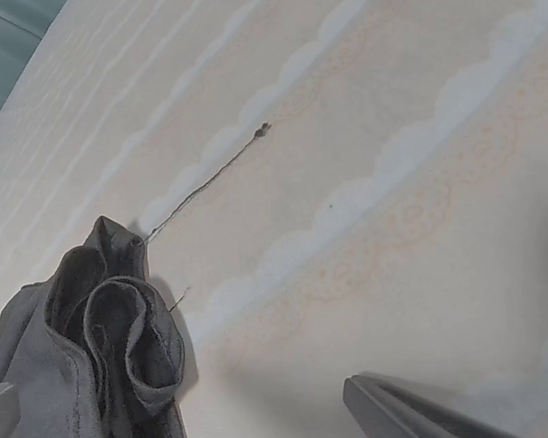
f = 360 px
**Question:** How far would I have to move to get from point (482,178) to point (432,33) in a straight line? In inches, please.
**Answer:** 2.5 inches.

**Question:** Camera-to-point (260,423) range? In inches, please.
**Answer:** 4.6 inches.

**Question:** Could you work out the distance between point (329,102) and point (102,45)? In inches, please.
**Answer:** 15.0 inches.

**Question:** is point (432,33) closer than 12 inches to the camera
Yes or no?
**Answer:** Yes.

**Question:** Which sits closer to the camera, point (329,102) or point (482,178), in this frame?
**Answer:** Point (482,178).

**Question:** Is point (107,289) further away from the camera than point (345,171)? Yes or no?
**Answer:** Yes.

